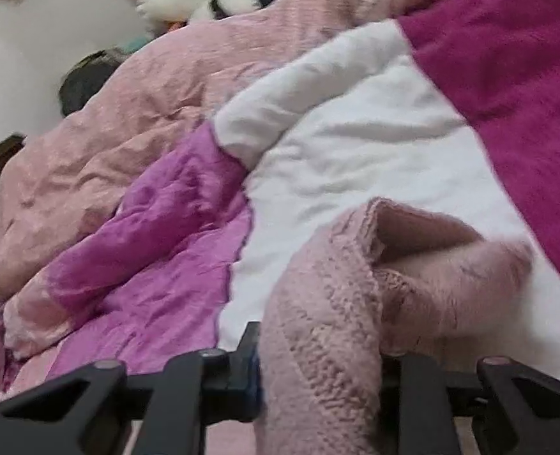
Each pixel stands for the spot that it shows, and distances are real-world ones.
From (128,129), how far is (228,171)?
18.10 inches

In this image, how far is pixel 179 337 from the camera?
1.588 feet

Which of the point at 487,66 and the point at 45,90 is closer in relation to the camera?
the point at 487,66

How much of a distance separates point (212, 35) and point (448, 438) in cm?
108.6

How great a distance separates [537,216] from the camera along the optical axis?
271 millimetres

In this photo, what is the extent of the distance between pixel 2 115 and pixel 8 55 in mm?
477

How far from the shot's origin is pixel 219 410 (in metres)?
0.098

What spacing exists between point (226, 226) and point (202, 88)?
405 millimetres

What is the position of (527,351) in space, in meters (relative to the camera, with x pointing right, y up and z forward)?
(0.123, -0.063, 0.210)

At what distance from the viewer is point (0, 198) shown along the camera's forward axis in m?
1.138

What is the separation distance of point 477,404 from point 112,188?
2.858 ft

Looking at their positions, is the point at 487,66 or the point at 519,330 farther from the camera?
the point at 487,66

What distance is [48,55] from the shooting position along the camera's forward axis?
8.295 feet

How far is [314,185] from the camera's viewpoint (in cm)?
50.8

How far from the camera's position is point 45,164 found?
3.542ft

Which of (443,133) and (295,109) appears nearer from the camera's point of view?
(443,133)

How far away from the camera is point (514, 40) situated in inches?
15.41

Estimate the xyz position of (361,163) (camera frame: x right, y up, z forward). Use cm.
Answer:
(8.2, 6.5, 47.6)

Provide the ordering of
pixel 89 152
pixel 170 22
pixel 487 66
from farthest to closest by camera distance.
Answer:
1. pixel 170 22
2. pixel 89 152
3. pixel 487 66

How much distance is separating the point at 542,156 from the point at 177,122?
73.9 centimetres

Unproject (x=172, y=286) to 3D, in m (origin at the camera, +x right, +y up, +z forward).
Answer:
(-0.140, -0.077, 0.602)

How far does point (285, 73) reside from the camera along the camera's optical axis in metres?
0.607

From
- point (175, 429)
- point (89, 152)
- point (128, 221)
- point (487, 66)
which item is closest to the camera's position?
point (175, 429)
